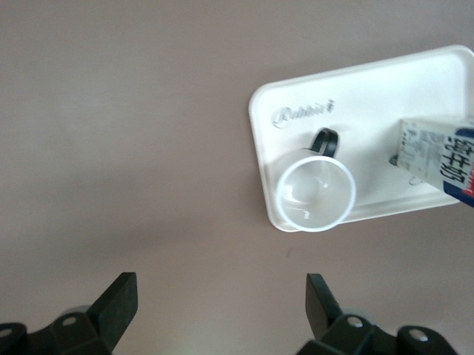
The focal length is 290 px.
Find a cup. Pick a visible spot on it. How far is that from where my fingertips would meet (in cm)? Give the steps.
Where the fingertips would meet: at (221, 289), depth ≈ 16.4 cm
Cup: at (315, 188), depth ≈ 43.0 cm
Forward = object depth − fingertip depth = 43.0 − 16.4 = 26.6 cm
Right of the fingertips ≈ 12.4 cm
Down from the fingertips ≈ -5.1 cm
Straight-line distance = √(forward² + right² + down²) = √(26.6² + 12.4² + (-5.1)²) = 29.8 cm
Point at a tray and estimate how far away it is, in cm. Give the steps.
Position in the image: (361, 101)
Edge pixels: (358, 66), (385, 215)
Size in pixels = √((385 − 358)² + (215 − 66)²) = 151 px
Real size ≈ 22.4 cm
Distance from the camera = focal length × real size / size in pixels = 290 × 22.4 / 151 = 43.0 cm
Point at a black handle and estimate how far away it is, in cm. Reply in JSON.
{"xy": [324, 144], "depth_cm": 37.0}
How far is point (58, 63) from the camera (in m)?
0.388
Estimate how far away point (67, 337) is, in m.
0.097
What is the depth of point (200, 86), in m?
0.395
